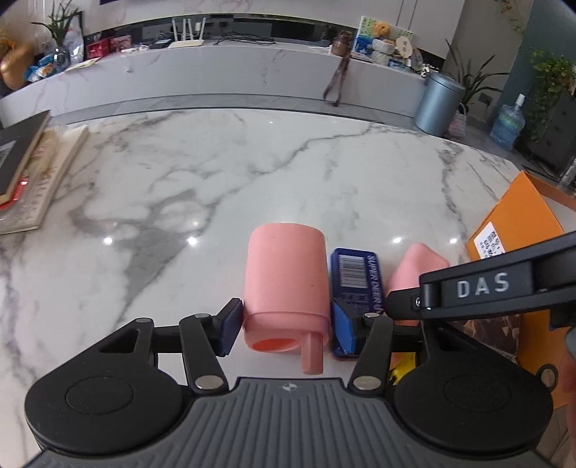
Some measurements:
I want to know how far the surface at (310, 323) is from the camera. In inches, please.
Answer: about 5.1 inches
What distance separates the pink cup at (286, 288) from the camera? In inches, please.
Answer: about 5.5 inches
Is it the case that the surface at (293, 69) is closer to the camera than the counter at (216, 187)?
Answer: nope
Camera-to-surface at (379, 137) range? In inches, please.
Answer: about 15.5 inches
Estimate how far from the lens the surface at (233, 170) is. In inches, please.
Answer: about 11.3 inches
